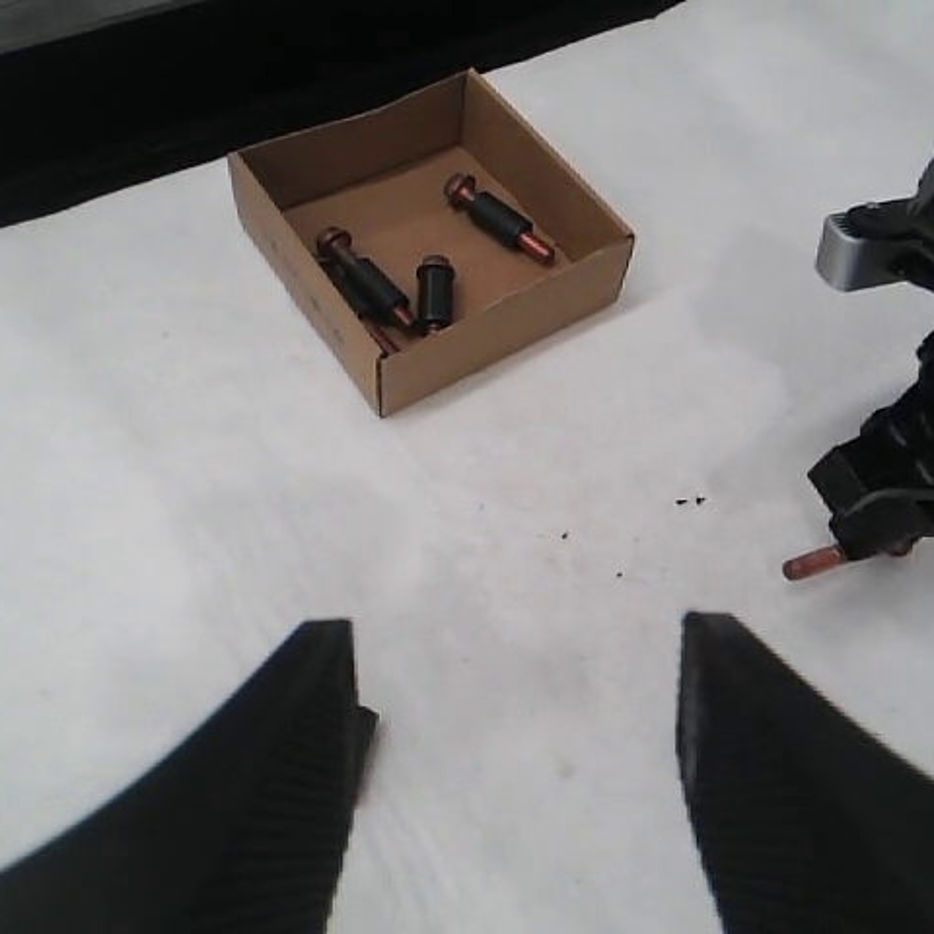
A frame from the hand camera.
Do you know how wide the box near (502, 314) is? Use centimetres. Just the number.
15.7
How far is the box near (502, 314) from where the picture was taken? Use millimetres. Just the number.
452
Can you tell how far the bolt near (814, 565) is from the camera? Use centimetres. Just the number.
41.6
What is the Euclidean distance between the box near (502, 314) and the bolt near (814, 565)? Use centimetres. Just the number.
17.9
